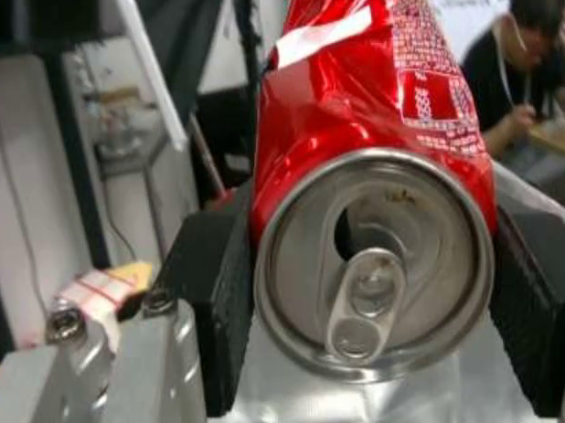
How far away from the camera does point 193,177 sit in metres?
2.657

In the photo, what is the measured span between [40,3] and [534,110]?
5.408 ft

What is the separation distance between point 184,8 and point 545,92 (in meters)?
1.418

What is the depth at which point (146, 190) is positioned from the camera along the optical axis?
67.67 inches

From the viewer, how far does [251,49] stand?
70.59 inches

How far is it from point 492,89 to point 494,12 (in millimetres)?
1025

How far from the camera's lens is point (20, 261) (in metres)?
1.028

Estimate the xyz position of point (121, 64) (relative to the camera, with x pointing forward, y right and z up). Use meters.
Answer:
(2.454, -0.855, 0.593)

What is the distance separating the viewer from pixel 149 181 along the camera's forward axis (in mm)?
1729

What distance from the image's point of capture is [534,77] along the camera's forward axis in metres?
1.655

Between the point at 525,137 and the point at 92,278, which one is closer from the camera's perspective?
the point at 92,278

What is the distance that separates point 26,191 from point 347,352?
1142 millimetres

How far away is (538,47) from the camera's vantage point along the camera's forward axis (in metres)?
1.556

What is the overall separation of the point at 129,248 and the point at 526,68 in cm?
157.9

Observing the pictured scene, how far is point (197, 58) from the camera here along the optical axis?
3.939 ft

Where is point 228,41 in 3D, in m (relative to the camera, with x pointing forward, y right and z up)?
(2.618, -0.311, 0.747)

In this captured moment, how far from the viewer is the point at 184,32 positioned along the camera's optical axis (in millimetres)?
1172

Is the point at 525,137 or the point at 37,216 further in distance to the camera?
the point at 525,137

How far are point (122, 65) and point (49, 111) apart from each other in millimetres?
1294

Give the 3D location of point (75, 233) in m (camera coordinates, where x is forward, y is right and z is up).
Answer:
(1.326, -0.581, -0.045)
